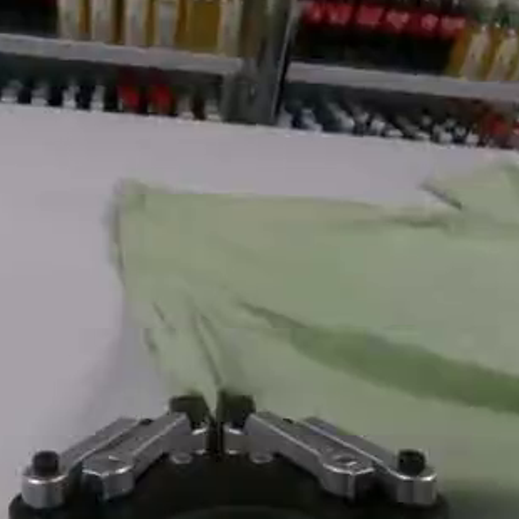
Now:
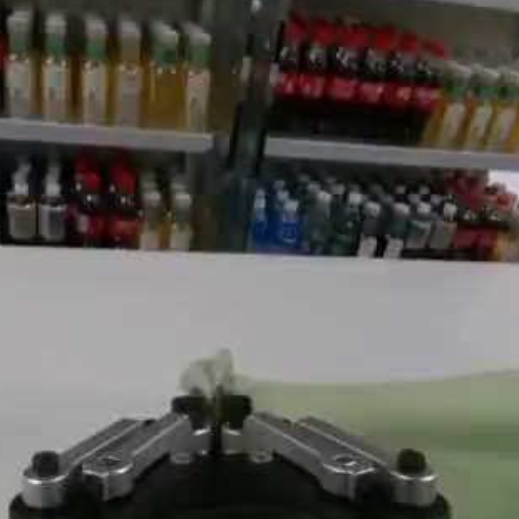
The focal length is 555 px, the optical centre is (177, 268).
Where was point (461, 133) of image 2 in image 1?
[486, 63]
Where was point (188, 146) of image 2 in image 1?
[219, 69]
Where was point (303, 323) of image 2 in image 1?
[270, 164]
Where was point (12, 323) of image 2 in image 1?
[50, 147]
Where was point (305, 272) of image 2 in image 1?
[284, 138]
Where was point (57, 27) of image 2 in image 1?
out of view
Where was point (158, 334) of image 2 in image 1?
[155, 160]
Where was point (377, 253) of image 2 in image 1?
hidden
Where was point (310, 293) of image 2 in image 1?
[282, 149]
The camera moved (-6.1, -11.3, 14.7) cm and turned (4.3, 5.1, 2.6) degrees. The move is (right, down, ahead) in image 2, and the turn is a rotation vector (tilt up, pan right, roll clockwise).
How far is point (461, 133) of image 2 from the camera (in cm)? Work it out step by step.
In image 1: (486, 63)
Lens distortion: small
Corrected for the turn = (486, 63) rotated by (-4.3, -5.1, -2.6) degrees = (410, 105)
Disparity in x = 410 − 461 = -51 px
Pixels from centre = 410 − 177 = 233 px
Depth = (focal length × move right − pixels from centre × move ahead) / disparity = (555 × (-6.1) − 233 × 14.7) / (-51) = (-3385.5 − 3425.1) / (-51) = -6810.6 / (-51) = 133.5 cm
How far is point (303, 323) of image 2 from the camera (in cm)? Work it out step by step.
In image 1: (270, 164)
Lens distortion: small
Corrected for the turn = (270, 164) rotated by (-4.3, -5.1, -2.6) degrees = (215, 205)
Disparity in y = 205 − 323 = -118 px
Pixels from centre = 205 − 268 = -63 px
Depth = (focal length × move down − pixels from centre × move ahead) / disparity = (555 × (-11.3) − (-63) × 14.7) / (-118) = (-6271.5 − (-926.1)) / (-118) = -5345.4 / (-118) = 45.3 cm
